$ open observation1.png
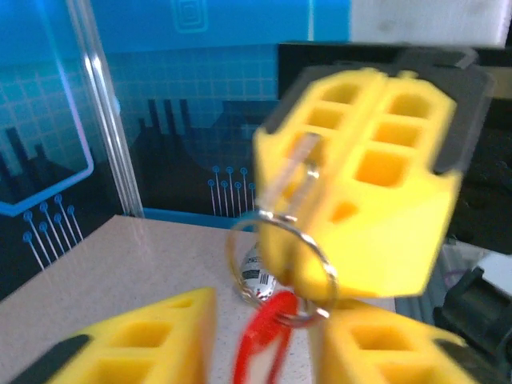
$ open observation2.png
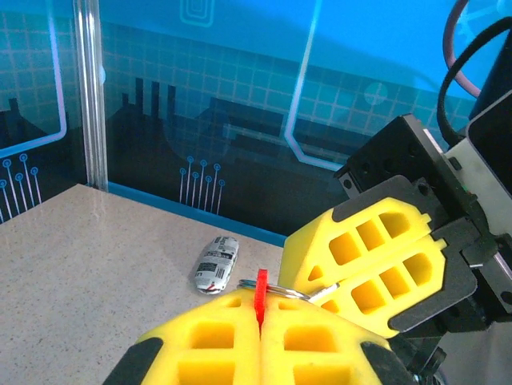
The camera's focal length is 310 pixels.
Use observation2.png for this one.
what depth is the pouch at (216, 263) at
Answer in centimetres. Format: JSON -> {"answer_cm": 60.2}
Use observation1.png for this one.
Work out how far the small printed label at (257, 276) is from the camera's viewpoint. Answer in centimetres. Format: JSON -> {"answer_cm": 55.0}
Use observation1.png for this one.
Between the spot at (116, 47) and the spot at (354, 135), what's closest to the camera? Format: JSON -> {"answer": "spot at (354, 135)"}
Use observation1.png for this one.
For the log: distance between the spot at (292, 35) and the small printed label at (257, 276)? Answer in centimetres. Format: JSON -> {"answer_cm": 45.1}
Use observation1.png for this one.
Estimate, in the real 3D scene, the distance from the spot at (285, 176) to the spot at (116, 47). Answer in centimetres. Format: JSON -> {"answer_cm": 78.3}
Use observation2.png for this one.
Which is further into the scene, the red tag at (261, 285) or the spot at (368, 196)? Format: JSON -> {"answer": "spot at (368, 196)"}
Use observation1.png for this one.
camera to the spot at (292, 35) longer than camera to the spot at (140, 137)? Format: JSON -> {"answer": false}
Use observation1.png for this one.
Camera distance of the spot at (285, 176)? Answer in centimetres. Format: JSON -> {"answer_cm": 6.9}
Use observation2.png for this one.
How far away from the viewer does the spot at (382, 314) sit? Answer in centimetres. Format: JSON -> {"answer_cm": 10.9}
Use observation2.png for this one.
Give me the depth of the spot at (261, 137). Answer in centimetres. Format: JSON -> {"answer_cm": 71.7}
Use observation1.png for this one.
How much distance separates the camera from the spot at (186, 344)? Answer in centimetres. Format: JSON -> {"answer_cm": 6.2}
